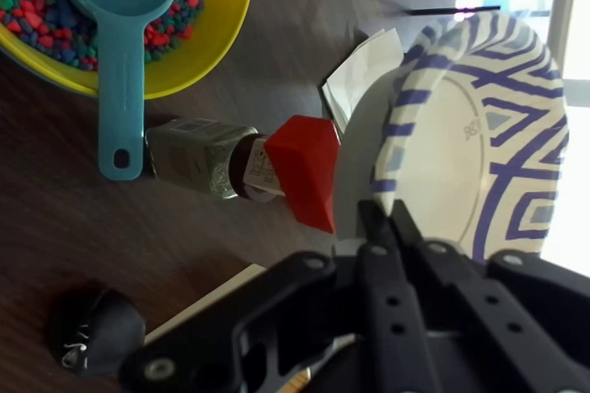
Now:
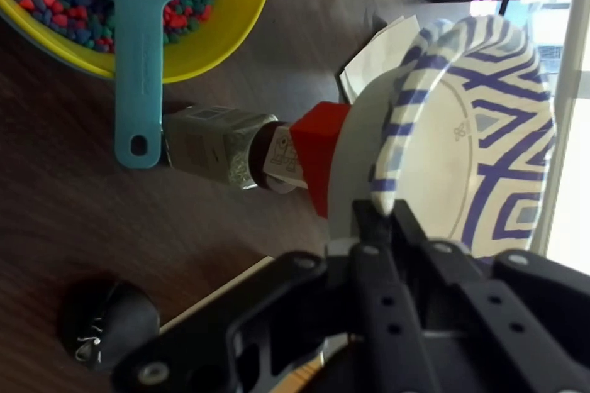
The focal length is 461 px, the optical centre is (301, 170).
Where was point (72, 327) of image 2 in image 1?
[59, 334]
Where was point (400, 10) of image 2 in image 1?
[381, 23]
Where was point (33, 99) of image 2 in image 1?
[20, 115]
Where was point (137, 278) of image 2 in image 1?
[124, 286]
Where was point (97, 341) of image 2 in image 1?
[83, 347]
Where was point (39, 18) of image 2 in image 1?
[25, 40]
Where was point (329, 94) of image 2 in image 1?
[312, 104]
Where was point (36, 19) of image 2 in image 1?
[22, 40]
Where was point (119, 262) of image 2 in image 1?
[105, 271]
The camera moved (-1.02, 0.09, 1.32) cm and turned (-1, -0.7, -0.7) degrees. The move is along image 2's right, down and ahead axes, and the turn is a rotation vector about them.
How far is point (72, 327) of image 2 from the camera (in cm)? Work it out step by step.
In image 1: (59, 334)
Lens distortion: small
With the camera's turn undone = (59, 334) rotated by (1, 0.7, 0.7) degrees = (66, 321)
Disparity in x = 66 - 72 = -6 px, too small to triangulate
Estimated depth ≈ 28.7 cm
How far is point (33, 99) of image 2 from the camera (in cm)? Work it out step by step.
In image 1: (20, 115)
Lens distortion: small
With the camera's turn undone = (20, 115) rotated by (1, 0.7, 0.7) degrees = (28, 104)
Disparity in x = 28 - 33 = -5 px, too small to triangulate
Estimated depth ≈ 26.7 cm
